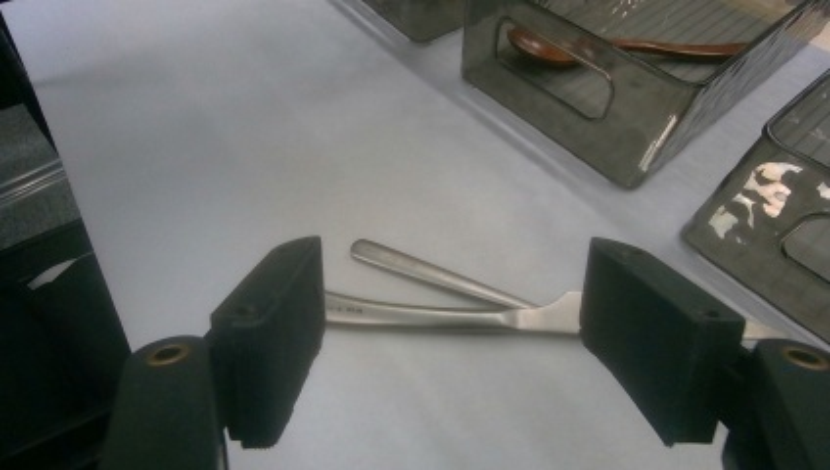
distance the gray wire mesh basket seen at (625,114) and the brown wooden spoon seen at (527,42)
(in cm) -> 11.7
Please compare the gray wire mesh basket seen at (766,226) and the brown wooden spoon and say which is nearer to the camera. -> gray wire mesh basket
